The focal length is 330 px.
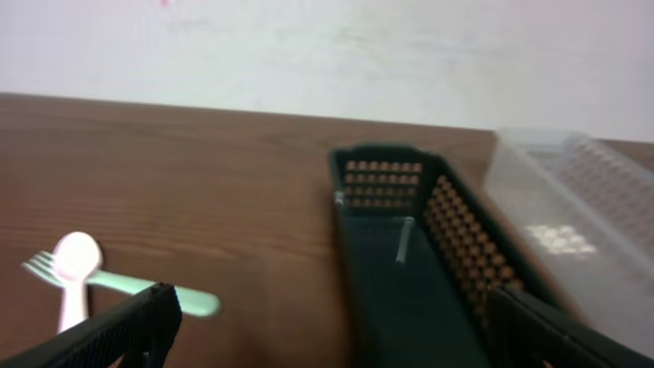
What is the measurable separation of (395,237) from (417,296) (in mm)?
76

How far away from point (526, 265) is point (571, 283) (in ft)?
0.416

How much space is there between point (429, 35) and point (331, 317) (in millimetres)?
467

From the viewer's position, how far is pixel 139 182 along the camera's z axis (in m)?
0.397

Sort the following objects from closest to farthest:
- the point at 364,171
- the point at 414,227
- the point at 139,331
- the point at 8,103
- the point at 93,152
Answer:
the point at 139,331 < the point at 364,171 < the point at 414,227 < the point at 93,152 < the point at 8,103

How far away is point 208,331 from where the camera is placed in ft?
0.831

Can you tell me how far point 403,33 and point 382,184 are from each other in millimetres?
302

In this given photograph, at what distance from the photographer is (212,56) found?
21.22 inches

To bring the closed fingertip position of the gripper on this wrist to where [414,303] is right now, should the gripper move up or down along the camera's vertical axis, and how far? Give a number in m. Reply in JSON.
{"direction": "down", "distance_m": 0.071}

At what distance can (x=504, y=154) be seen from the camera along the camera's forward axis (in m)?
0.402

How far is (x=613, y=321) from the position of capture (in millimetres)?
270

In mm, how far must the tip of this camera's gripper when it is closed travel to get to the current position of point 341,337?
188

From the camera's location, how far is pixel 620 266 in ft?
0.846

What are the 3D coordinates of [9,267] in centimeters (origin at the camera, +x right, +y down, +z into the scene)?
(-27.2, 7.0, 28.0)

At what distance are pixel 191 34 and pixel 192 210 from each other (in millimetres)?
311

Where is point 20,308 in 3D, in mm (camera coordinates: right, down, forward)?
(-236, 94, 251)

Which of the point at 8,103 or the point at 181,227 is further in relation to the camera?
the point at 8,103

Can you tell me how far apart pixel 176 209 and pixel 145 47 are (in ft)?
1.049

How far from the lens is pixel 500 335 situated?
88 millimetres

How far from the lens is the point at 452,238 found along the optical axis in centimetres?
31.9

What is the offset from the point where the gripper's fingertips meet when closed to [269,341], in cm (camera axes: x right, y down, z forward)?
(-4.5, 8.6, 15.6)

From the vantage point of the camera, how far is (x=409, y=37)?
1.758ft

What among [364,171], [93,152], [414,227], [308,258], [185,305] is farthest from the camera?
[93,152]

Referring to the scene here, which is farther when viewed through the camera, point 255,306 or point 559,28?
point 559,28

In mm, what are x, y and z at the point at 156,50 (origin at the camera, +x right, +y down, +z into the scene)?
(-278, -216, 529)

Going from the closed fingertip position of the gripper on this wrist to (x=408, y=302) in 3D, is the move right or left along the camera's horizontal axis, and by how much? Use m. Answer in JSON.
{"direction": "right", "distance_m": 0.071}

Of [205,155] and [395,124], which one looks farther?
[395,124]
